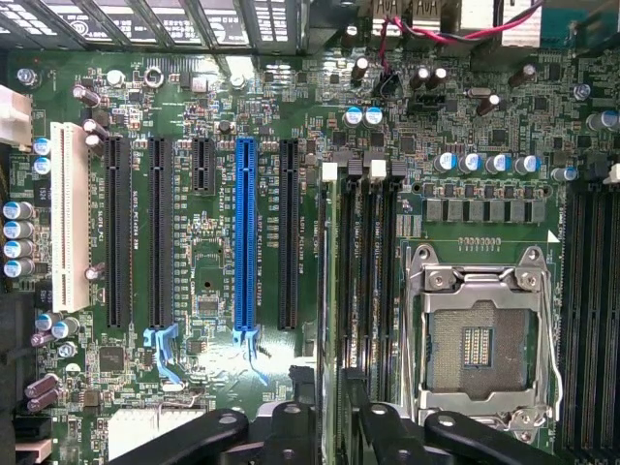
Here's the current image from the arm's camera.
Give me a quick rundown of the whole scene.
A green circuit board fills the view, with a row of vertical expansion slots on the left, one white, one blue and the rest black. On the right is a square socket in a silver metal frame, with long dark slots on both sides of it. Black gripper fingers come in from the bottom edge.
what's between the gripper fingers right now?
A thin green board, seen edge-on
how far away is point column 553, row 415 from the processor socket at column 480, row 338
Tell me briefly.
Somewhere around 5.6 centimetres.
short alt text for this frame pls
Wrist-camera view of a computer motherboard
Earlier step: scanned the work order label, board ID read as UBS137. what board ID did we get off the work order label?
The board ID was UBS137.
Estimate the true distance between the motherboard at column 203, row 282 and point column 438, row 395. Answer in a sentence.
It's about 13.0 centimetres.
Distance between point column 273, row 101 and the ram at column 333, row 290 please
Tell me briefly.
9.8 centimetres or so.
